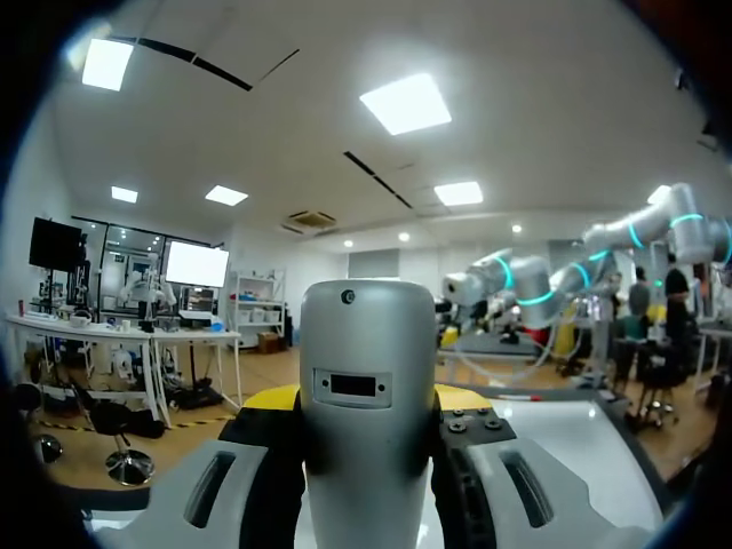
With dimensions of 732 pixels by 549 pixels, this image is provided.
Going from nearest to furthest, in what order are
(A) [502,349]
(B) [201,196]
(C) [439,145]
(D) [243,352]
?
1. (A) [502,349]
2. (C) [439,145]
3. (B) [201,196]
4. (D) [243,352]

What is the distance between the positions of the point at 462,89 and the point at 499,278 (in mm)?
1766

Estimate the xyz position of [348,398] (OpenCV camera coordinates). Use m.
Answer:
(-0.008, 0.037, 0.071)

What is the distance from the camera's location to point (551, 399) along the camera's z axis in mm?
509

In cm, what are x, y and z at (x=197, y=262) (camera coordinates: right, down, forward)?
(-156.7, -18.7, 176.3)

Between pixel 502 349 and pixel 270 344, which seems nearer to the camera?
pixel 502 349

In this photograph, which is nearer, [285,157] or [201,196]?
[285,157]

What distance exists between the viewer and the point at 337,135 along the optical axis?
2.078 metres

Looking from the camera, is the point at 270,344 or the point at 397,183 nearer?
the point at 397,183

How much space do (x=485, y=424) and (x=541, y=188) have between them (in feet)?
12.077

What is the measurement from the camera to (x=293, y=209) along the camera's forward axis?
3.895m

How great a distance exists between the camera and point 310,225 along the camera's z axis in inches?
186.48

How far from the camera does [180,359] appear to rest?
2.671 metres

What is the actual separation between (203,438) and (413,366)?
6.436 feet

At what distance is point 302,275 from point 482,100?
16.337 feet

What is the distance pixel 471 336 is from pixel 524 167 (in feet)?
6.859

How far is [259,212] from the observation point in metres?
3.878

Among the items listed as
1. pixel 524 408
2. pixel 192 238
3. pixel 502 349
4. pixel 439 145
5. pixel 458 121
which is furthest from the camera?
pixel 192 238

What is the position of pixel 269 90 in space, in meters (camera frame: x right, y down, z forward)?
(-0.831, -1.559, 1.367)

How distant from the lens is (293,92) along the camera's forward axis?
143.3 cm

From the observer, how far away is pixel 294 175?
2816mm

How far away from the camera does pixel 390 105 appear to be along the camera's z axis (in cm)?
155.9

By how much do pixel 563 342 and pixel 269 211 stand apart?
5194 mm
